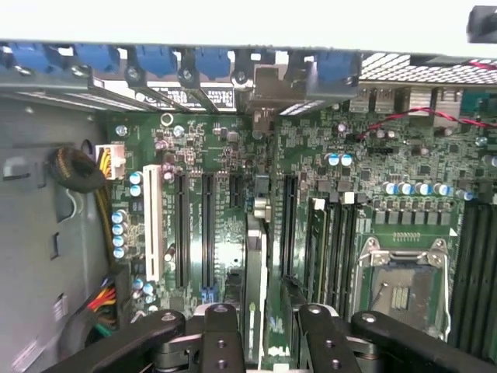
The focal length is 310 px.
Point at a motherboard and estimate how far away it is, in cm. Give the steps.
Location: (330, 203)
Endpoints: (113, 243), (462, 228)
Size in pixels = sqrt((462 - 113)^2 + (243 - 228)^2) = 349 px
True size ≈ 27.1 cm
Depth = focal length * true size / size in pixels = 310 * 27.1 / 349 = 24.1 cm
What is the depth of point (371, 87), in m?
0.200
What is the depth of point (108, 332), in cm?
21.3
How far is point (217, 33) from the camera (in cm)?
7.3
